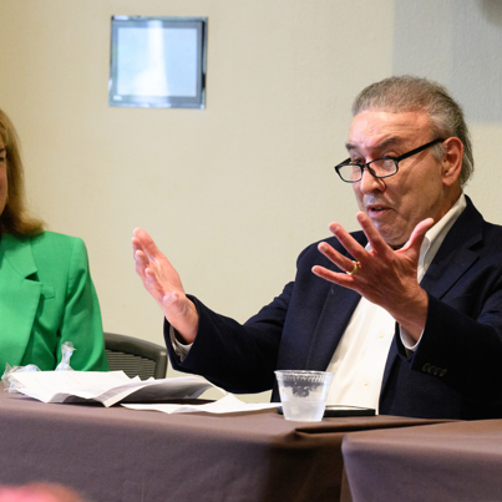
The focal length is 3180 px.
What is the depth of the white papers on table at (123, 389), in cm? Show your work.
Edge pixels: (9, 386), (212, 386)
Real span ≈ 31.2 cm
Span in pixels = 212 − 9 = 203 px
Depth = focal length × real span ÷ span in pixels = 3180 × 31.2 ÷ 203 = 488.7 cm
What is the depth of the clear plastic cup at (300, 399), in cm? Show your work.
Edge pixels: (275, 374), (333, 375)
Real span ≈ 8.9 cm
Span in pixels = √((333 − 275)² + (375 − 374)²) = 58 px
Depth = focal length × real span ÷ span in pixels = 3180 × 8.9 ÷ 58 = 488.0 cm
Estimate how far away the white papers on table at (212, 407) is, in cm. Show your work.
Edge pixels: (122, 404), (279, 405)
Real span ≈ 24.0 cm
Span in pixels = √((279 − 122)² + (405 − 404)²) = 157 px
Depth = focal length × real span ÷ span in pixels = 3180 × 24.0 ÷ 157 = 486.1 cm
